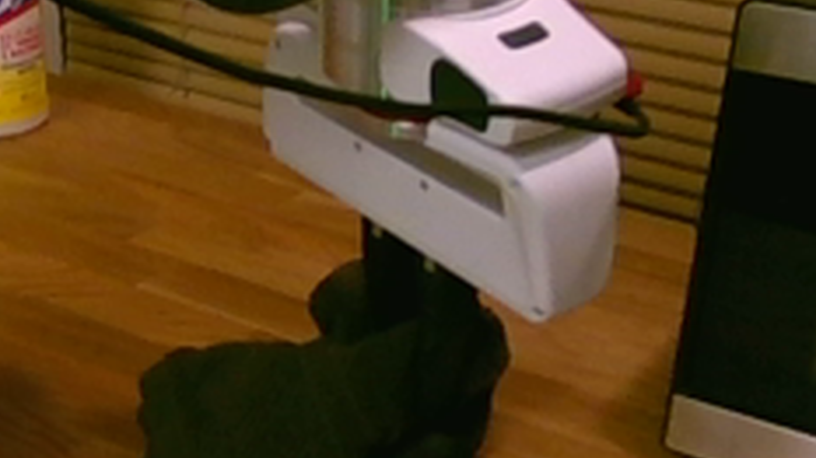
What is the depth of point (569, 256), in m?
0.531
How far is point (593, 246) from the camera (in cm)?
53.6
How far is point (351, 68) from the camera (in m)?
0.548
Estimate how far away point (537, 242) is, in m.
0.525
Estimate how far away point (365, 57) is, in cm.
54.1
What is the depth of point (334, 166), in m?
0.634
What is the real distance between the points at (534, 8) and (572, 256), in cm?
9.7
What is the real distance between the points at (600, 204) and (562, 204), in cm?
2.0
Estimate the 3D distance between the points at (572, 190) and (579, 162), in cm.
1.1
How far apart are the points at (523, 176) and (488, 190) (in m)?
0.036
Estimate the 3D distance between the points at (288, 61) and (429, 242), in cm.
11.4
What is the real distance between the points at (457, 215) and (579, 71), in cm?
8.1
